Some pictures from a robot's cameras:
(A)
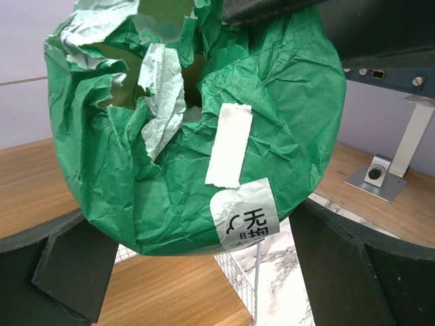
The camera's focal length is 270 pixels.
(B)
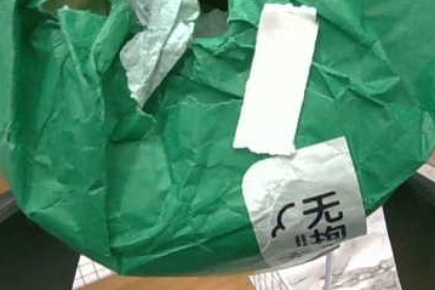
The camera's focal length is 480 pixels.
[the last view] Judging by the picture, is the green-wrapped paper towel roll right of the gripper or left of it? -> Left.
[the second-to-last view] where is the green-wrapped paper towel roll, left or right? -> Left.
